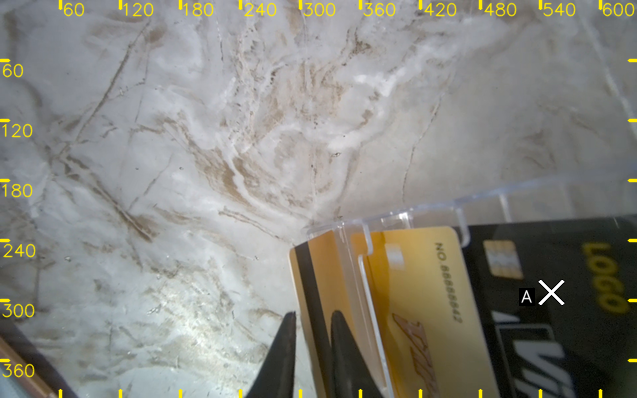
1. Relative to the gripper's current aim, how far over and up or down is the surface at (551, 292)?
Go 0.064 m right and 0.040 m up.
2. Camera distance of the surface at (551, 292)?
Around 0.060 m.
